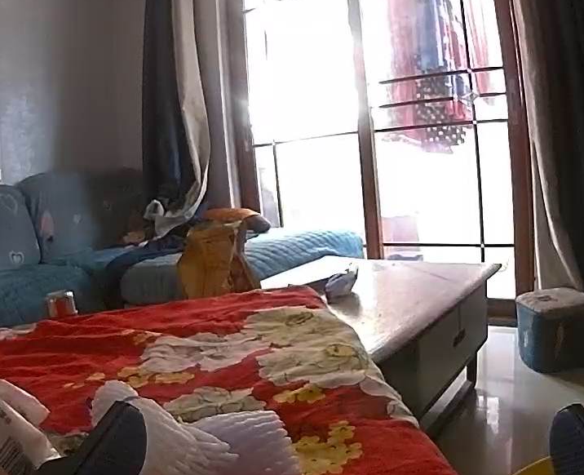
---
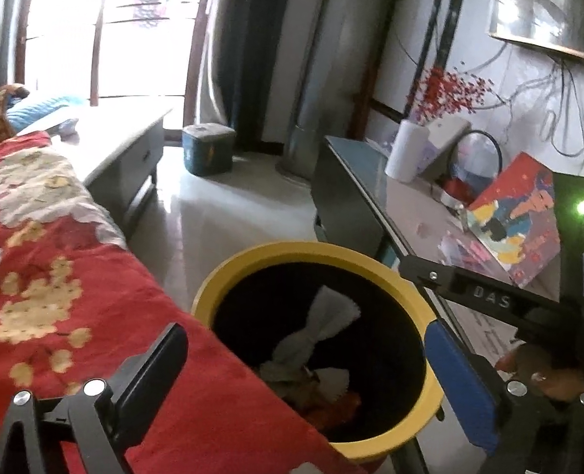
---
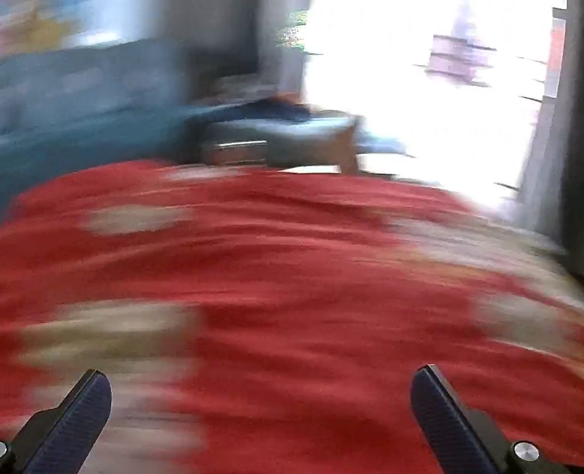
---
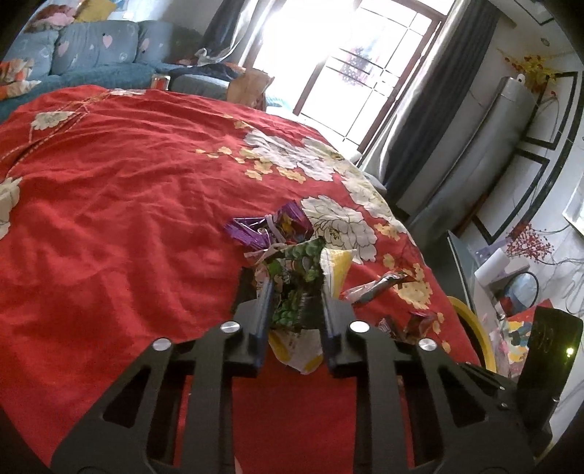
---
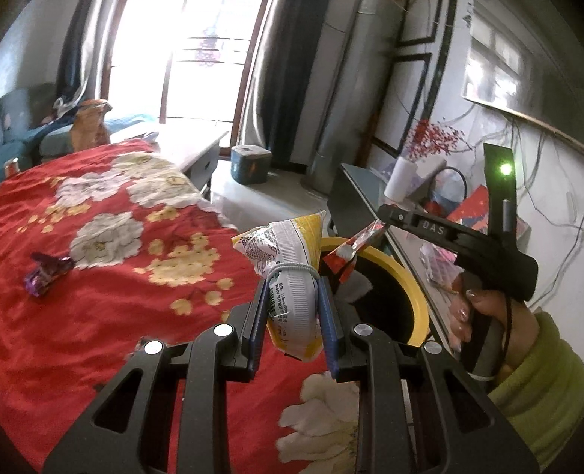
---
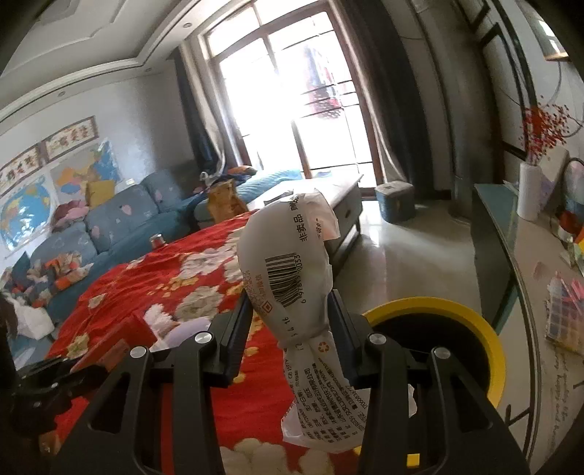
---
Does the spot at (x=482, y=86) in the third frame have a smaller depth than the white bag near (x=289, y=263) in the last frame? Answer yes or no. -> no
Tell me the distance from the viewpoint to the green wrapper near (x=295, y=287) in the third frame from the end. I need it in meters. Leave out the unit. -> 0.12
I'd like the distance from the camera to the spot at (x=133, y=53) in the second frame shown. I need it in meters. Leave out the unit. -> 1.66
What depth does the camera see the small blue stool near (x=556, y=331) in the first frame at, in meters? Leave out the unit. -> 1.56
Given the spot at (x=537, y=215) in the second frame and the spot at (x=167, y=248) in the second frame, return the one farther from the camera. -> spot at (x=167, y=248) in the second frame
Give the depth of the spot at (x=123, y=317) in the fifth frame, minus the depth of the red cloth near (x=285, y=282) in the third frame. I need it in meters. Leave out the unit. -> -0.19
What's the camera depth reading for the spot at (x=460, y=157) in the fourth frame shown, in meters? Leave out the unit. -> 1.34
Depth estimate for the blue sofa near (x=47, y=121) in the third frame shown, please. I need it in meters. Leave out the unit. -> 1.81
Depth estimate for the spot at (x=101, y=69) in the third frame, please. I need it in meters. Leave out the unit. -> 2.05
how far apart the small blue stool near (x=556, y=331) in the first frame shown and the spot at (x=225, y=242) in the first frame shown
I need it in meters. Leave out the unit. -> 1.18
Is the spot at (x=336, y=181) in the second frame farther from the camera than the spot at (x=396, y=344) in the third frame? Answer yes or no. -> yes
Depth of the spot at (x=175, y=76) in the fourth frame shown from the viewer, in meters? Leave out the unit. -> 1.35
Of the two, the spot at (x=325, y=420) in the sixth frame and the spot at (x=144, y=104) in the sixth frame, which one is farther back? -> spot at (x=144, y=104) in the sixth frame
